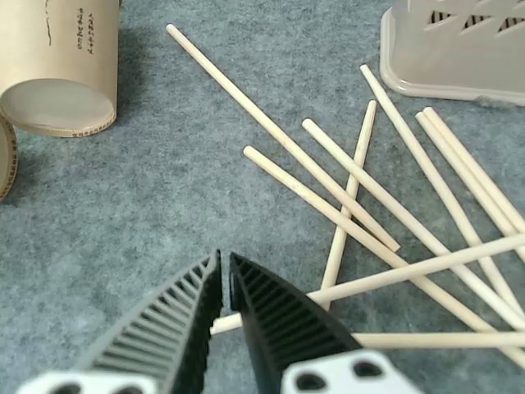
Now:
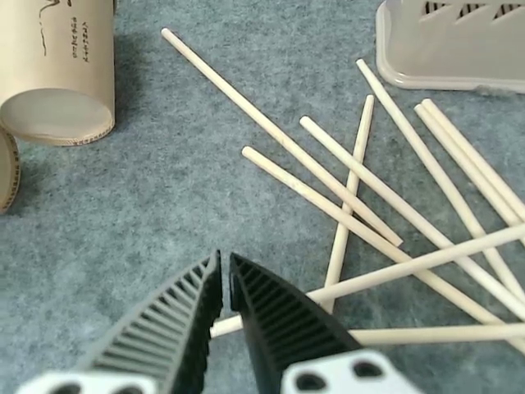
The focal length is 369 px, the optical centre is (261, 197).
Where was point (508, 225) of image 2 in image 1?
[503, 235]
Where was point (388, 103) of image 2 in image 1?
[390, 109]
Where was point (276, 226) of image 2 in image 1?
[275, 226]
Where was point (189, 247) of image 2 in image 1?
[186, 244]
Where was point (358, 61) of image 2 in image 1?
[362, 67]
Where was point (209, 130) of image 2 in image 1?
[211, 127]
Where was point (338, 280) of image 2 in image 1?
[334, 283]
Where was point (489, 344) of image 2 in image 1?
[481, 351]
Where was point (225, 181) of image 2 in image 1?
[224, 180]
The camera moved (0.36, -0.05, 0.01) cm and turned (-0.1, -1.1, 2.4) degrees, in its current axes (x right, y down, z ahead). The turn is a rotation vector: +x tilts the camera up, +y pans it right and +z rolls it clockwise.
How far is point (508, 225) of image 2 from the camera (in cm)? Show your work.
Match in image 1: (503, 235)
Lens distortion: small
Without the rotation = (503, 235) rotated by (0.1, 1.1, -2.4) degrees = (515, 224)
Parallax in x = 515 - 508 = 7 px, too small to triangulate
Estimated depth ≈ 18.1 cm
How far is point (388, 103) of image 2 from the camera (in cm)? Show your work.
Match in image 1: (390, 109)
Lens distortion: small
Without the rotation = (390, 109) rotated by (0.1, 1.1, -2.4) degrees = (394, 102)
Parallax in x = 394 - 388 = 6 px, too small to triangulate
Estimated depth ≈ 21.1 cm
